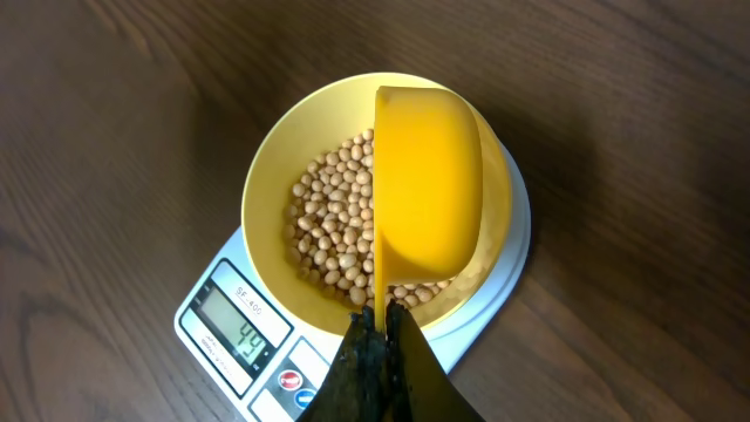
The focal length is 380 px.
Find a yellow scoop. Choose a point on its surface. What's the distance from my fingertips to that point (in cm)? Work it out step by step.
Where the fingertips would meet: pixel (370, 349), depth: about 9.5 cm
Yellow scoop: pixel (428, 201), depth: about 9.9 cm
Forward = object depth - fingertip depth = 9.9 - 9.5 = 0.4 cm
Right of the fingertips: about 1.5 cm
Down from the fingertips: about -3.7 cm
Distance = sqrt(forward^2 + right^2 + down^2) = sqrt(0.4^2 + 1.5^2 + (-3.7)^2) = 4.0 cm
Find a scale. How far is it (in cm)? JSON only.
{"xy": [234, 328], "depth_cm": 23.4}
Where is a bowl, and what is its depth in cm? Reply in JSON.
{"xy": [264, 192], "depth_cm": 18.7}
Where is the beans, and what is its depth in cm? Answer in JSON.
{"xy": [334, 211], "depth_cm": 20.1}
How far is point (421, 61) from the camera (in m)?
0.273
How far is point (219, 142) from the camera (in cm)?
29.7
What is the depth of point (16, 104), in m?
0.367
